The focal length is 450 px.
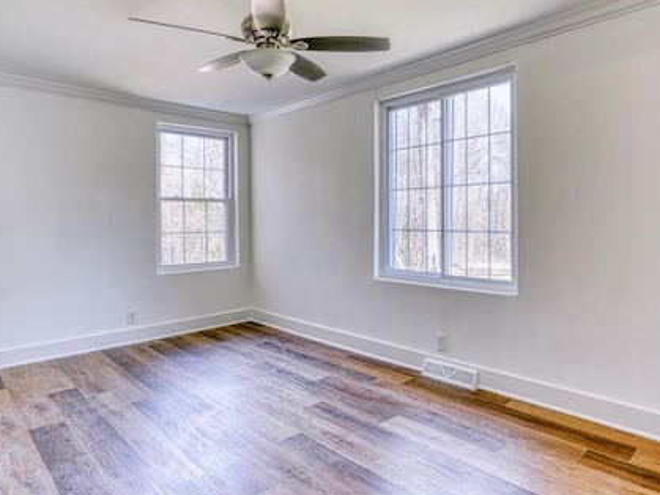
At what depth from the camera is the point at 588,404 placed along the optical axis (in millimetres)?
2763

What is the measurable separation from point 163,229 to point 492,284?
3.64 meters

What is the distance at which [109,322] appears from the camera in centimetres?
489

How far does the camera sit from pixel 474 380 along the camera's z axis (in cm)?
336

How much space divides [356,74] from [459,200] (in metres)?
1.47

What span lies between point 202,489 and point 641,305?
2.58 meters

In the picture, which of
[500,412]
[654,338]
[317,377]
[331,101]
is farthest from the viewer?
[331,101]

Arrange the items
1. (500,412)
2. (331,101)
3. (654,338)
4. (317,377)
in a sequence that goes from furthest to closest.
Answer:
(331,101) > (317,377) > (500,412) > (654,338)

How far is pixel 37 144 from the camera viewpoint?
4.42 metres

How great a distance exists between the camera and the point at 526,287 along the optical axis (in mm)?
3048

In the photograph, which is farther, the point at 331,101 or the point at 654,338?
the point at 331,101

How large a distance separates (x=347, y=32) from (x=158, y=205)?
3.08m

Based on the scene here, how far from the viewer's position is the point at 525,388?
3.09 m

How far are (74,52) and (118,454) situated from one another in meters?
2.83

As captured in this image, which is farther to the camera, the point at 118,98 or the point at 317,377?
the point at 118,98

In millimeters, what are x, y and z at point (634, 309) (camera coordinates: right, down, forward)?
(1814, 371, 2534)

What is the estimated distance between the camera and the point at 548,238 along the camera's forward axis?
114 inches

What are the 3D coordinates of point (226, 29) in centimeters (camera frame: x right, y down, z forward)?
(-67, -145, 302)

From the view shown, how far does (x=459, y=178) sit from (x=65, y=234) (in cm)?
372

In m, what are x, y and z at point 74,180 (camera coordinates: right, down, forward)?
(-2.42, -0.66, 4.63)

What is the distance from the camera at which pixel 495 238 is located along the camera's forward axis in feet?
10.9

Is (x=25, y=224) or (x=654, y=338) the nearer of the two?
(x=654, y=338)

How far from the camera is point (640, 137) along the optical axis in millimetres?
2430
